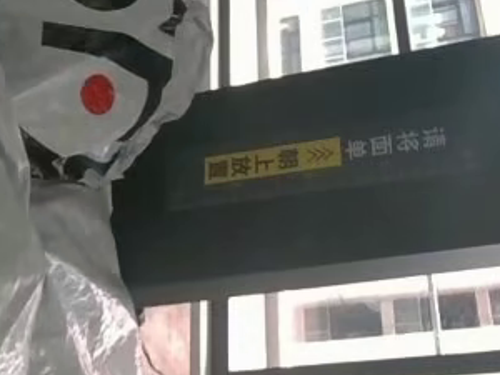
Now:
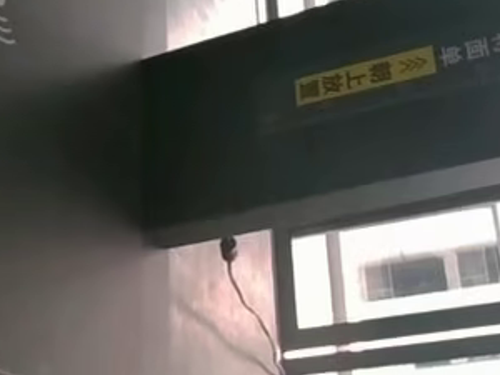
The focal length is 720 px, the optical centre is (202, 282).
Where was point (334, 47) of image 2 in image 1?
[248, 127]
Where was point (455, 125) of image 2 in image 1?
[358, 220]
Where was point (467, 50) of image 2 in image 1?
[372, 146]
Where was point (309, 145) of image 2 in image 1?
[215, 226]
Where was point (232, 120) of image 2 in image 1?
[143, 193]
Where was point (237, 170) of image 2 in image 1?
[143, 244]
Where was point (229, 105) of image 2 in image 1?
[141, 177]
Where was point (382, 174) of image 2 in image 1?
[284, 261]
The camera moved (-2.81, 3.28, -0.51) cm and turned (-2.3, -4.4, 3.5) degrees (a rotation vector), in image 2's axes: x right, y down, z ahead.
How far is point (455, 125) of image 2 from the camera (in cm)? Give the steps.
Same point in image 1: (358, 220)
Lens distortion: small
With the camera's turn undone = (358, 220) rotated by (2.3, 4.4, -3.5) degrees = (413, 178)
Parallax in y = 178 − 125 = 53 px
Pixels from centre = 178 − 282 = -104 px
Depth = (focal length × move down − pixels from centre × move ahead) ÷ parallax = (720 × 3.28 − (-104) × (-0.51)) ÷ 53 = (2361.6 − 53.04) ÷ 53 = 2308.56 ÷ 53 = 43.6 cm
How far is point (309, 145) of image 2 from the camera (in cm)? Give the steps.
Same point in image 1: (215, 226)
Lens distortion: small
With the camera's turn undone = (215, 226) rotated by (2.3, 4.4, -3.5) degrees = (266, 194)
Parallax in y = 194 − 145 = 49 px
Pixels from centre = 194 − 282 = -88 px
Depth = (focal length × move down − pixels from centre × move ahead) ÷ parallax = (720 × 3.28 − (-88) × (-0.51)) ÷ 49 = (2361.6 − 44.88) ÷ 49 = 2316.72 ÷ 49 = 47.3 cm
